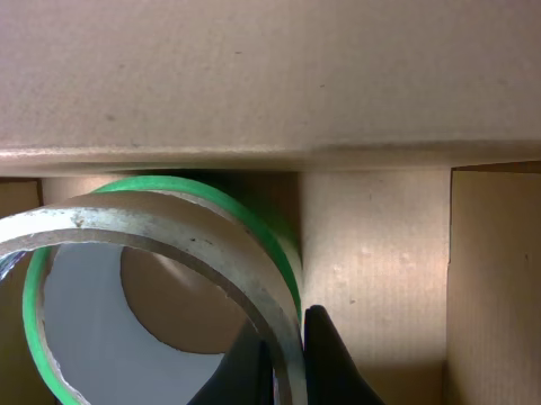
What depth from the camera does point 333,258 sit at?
0.523 ft

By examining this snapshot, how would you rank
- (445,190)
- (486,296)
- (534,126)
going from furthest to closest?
(445,190), (486,296), (534,126)

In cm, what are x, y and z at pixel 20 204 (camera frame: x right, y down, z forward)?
(-10.6, 0.1, 16.2)

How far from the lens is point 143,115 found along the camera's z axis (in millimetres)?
71

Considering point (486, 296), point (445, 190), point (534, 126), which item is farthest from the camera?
point (445, 190)

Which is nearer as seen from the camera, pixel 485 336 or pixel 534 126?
pixel 534 126

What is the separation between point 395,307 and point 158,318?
10.5cm

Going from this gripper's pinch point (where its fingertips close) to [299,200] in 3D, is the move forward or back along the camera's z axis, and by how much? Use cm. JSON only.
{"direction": "forward", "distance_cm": 6.4}

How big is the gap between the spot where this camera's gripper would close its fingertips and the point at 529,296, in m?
0.07

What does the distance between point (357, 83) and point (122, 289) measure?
13.8 cm

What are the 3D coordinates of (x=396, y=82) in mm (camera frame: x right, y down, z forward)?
(24, -23, 69)

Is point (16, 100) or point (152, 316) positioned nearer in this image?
point (16, 100)

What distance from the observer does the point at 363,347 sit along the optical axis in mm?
161

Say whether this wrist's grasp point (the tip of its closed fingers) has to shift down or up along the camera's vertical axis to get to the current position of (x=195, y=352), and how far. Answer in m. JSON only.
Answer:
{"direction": "down", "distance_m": 0.033}

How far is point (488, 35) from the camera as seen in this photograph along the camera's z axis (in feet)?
0.25

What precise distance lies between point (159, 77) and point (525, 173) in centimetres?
10.0

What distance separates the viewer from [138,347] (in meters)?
0.15

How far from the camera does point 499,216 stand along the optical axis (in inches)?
4.46

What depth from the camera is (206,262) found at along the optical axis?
7.0cm

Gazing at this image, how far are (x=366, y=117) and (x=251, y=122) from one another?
0.02 metres

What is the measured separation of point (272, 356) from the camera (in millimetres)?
75

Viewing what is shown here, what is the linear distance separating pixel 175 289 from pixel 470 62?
142mm

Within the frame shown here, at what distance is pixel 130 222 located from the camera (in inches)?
2.74

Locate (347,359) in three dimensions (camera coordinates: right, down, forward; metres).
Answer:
(0.014, 0.028, 0.065)

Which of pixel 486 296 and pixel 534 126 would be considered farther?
pixel 486 296

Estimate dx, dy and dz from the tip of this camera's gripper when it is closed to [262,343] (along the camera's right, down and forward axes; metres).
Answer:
(-0.008, -0.006, -0.022)
